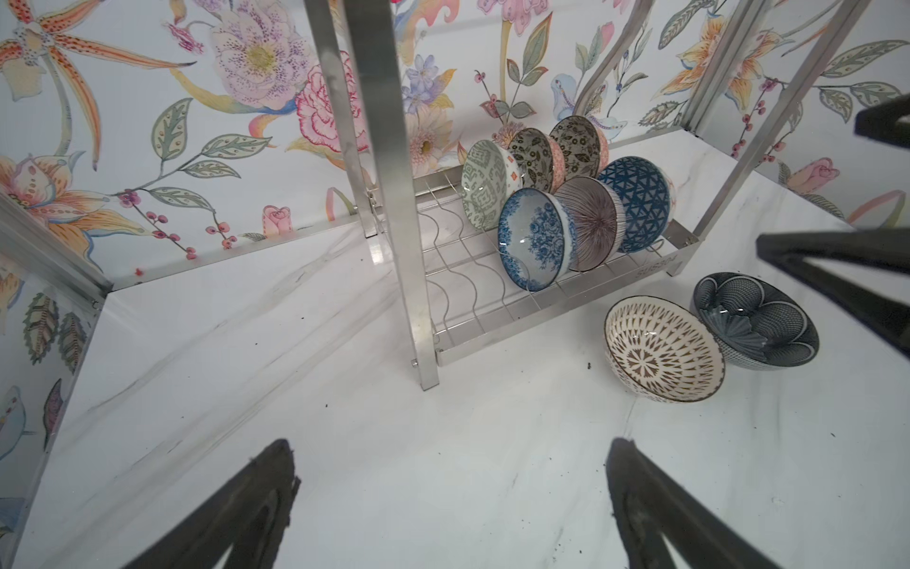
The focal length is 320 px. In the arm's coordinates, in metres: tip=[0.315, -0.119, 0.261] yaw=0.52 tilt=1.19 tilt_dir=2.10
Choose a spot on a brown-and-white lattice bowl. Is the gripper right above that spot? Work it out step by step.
Brown-and-white lattice bowl: at (665, 356)
Where the gripper would land: (456, 540)
Offset right in the picture ≈ 0.245 m
Offset up in the picture ≈ 0.151 m
Picture right, in the arm's axes = (cos(yaw), sin(yaw)) = (cos(0.52), sin(0.52)) = (0.868, 0.497)
Picture up, in the arm's axes = (-sin(yaw), cos(yaw)) = (-0.497, 0.868)
Move = offset right × picture right + offset up × picture up = 0.245 × (0.868, 0.497) + 0.151 × (-0.497, 0.868) = (0.138, 0.253) m
New position = tip + move = (0.315, -0.119) + (0.138, 0.253) = (0.453, 0.134) m
Length of the move = √(0.138² + 0.253²) = 0.288 m
Lined up (within 0.02 m)? 0.288 ≥ 0.02, so no
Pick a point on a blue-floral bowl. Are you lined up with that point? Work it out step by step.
Blue-floral bowl: at (535, 226)
Where the gripper would land: (456, 540)
Offset right in the picture ≈ 0.115 m
Offset up in the picture ≈ 0.306 m
Picture right, in the arm's axes = (cos(yaw), sin(yaw)) = (cos(0.52), sin(0.52)) = (0.868, 0.497)
Picture up, in the arm's axes = (-sin(yaw), cos(yaw)) = (-0.497, 0.868)
Move = offset right × picture right + offset up × picture up = 0.115 × (0.868, 0.497) + 0.306 × (-0.497, 0.868) = (-0.052, 0.323) m
New position = tip + move = (0.315, -0.119) + (-0.052, 0.323) = (0.263, 0.204) m
Length of the move = √((-0.052)² + 0.323²) = 0.327 m
Lined up (within 0.02 m)? 0.327 ≥ 0.02, so no
